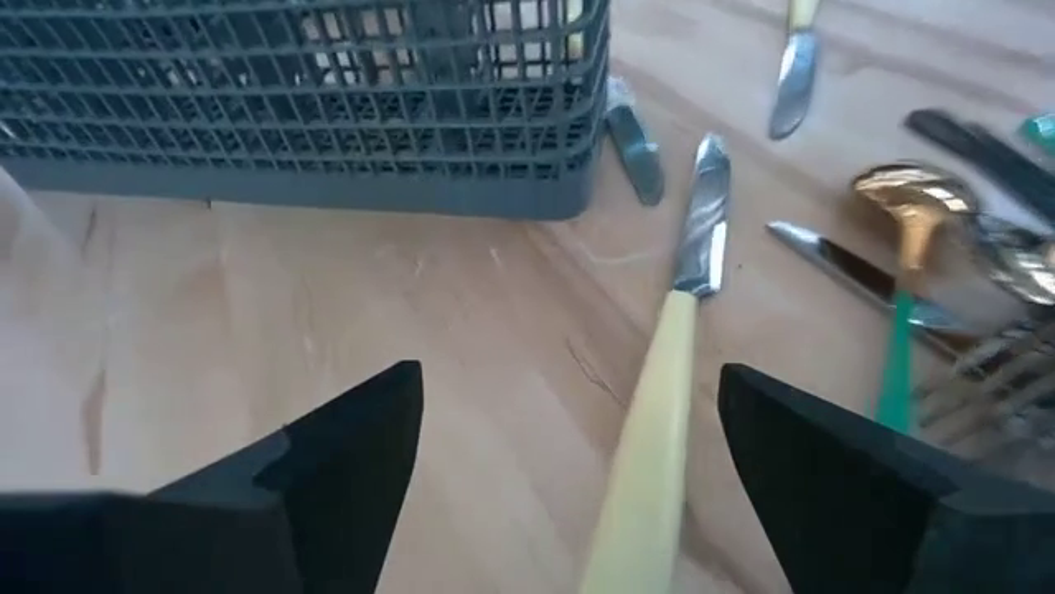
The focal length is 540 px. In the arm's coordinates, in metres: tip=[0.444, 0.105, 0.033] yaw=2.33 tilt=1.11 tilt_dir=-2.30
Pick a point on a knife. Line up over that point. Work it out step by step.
Knife: at (638, 525)
Where the gripper would land: (591, 480)
Gap right in the picture: about 0.011 m
Gap up in the picture: about -0.013 m
Picture right, in the arm's axes = (cos(yaw), sin(yaw)) = (cos(2.33), sin(2.33)) = (-0.688, 0.725)
Picture up, in the arm's axes = (-sin(yaw), cos(yaw)) = (-0.725, -0.688)
Move = gap right * picture right + gap up * picture up = 0.011 * (-0.688, 0.725) + (-0.013) * (-0.725, -0.688) = (0.002, 0.017) m
Goal = tip + move = (0.444, 0.105) + (0.002, 0.017) = (0.446, 0.122) m
Length of the move = sqrt(0.002^2 + 0.017^2) = 0.017 m
Lined up before moving (within 0.02 m)? 0.017 < 0.02, so yes
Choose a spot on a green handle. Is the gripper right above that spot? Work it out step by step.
Green handle: at (895, 396)
Where the gripper would land: (591, 480)
Gap right in the picture: about 0.084 m
Gap up in the picture: about 0.018 m
Picture right, in the arm's axes = (cos(yaw), sin(yaw)) = (cos(2.33), sin(2.33)) = (-0.688, 0.725)
Picture up, in the arm's axes = (-sin(yaw), cos(yaw)) = (-0.725, -0.688)
Move = gap right * picture right + gap up * picture up = 0.084 * (-0.688, 0.725) + 0.018 * (-0.725, -0.688) = (-0.071, 0.049) m
Goal = tip + move = (0.444, 0.105) + (-0.071, 0.049) = (0.373, 0.154) m
Length of the move = sqrt((-0.071)^2 + 0.049^2) = 0.086 m
Lined up (within 0.02 m)? 0.086 >= 0.02, so no
